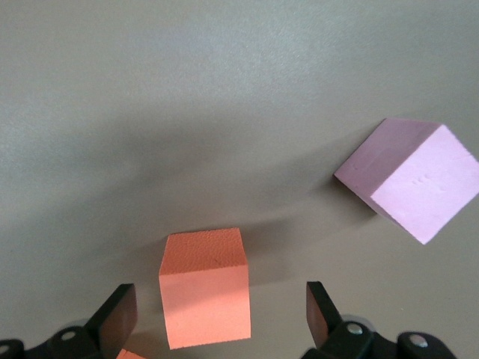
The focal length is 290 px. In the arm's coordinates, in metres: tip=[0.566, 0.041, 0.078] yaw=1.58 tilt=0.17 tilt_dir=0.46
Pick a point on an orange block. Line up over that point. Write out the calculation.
Orange block: at (205, 288)
Spot straight below the gripper: (219, 224)
Gap right in the image ≈ -0.011 m
Gap up in the image ≈ -0.025 m
Image right, in the arm's axes = (cos(yaw), sin(yaw)) = (cos(1.58), sin(1.58)) = (-0.009, 1.000)
Image up, in the arm's axes = (-sin(yaw), cos(yaw)) = (-1.000, -0.009)
Move = gap right × image right + gap up × image up = -0.011 × (-0.009, 1.000) + (-0.025) × (-1.000, -0.009) = (0.025, -0.011) m
Goal = tip + move = (0.566, 0.041) + (0.025, -0.011) = (0.591, 0.030) m
Length of the move = √(0.025² + (-0.011)²) = 0.027 m
Lined up before the move (within 0.02 m)? 0.027 ≥ 0.02, so no
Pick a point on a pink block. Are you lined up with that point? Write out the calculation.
Pink block: at (411, 177)
Spot straight below the gripper: (219, 224)
Gap right in the image ≈ 0.123 m
Gap up in the image ≈ 0.053 m
Image right, in the arm's axes = (cos(yaw), sin(yaw)) = (cos(1.58), sin(1.58)) = (-0.009, 1.000)
Image up, in the arm's axes = (-sin(yaw), cos(yaw)) = (-1.000, -0.009)
Move = gap right × image right + gap up × image up = 0.123 × (-0.009, 1.000) + 0.053 × (-1.000, -0.009) = (-0.054, 0.123) m
Goal = tip + move = (0.566, 0.041) + (-0.054, 0.123) = (0.512, 0.164) m
Length of the move = √((-0.054)² + 0.123²) = 0.134 m
Lined up (within 0.02 m)? 0.134 ≥ 0.02, so no
